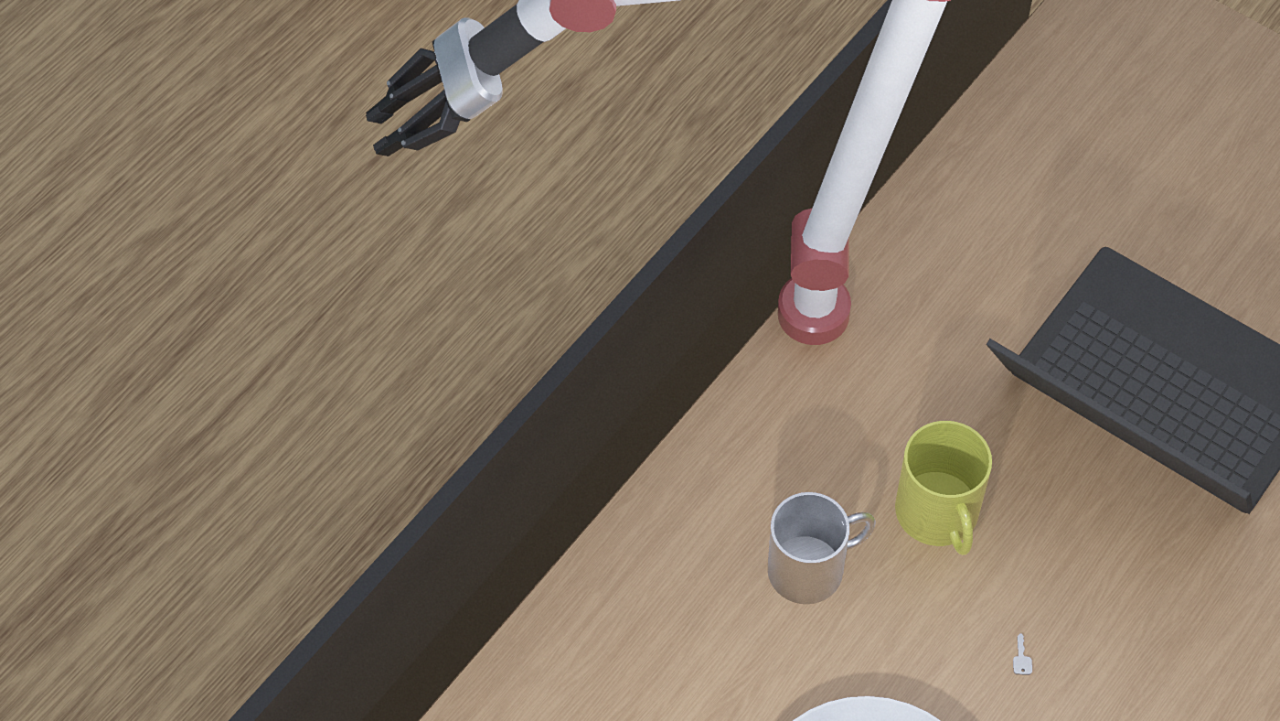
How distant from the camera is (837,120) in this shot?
8.421 ft

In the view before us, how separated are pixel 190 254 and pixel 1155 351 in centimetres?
178.2

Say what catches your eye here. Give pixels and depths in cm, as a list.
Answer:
- laptop (1162, 376): 243.6 cm
- key (1021, 660): 227.3 cm

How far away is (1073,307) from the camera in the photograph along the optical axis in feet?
8.154

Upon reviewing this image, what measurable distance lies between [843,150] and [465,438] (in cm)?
136.4

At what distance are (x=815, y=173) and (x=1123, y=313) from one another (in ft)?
1.325

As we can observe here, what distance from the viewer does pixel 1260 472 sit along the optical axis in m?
2.372

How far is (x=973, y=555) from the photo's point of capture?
2.340 m

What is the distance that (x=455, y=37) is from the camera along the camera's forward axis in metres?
2.144

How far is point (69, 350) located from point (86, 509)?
297mm

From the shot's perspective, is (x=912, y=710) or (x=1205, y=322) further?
(x=1205, y=322)

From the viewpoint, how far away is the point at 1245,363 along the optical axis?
2444 millimetres

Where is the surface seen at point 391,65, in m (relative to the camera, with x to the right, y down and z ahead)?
(-0.439, -0.521, 3.818)

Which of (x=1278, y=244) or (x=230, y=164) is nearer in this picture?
(x=1278, y=244)

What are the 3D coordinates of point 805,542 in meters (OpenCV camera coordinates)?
(0.180, 0.197, 2.347)

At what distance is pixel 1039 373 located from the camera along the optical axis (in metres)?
2.250

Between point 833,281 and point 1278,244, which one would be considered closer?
point 833,281

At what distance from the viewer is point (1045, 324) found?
97.42 inches
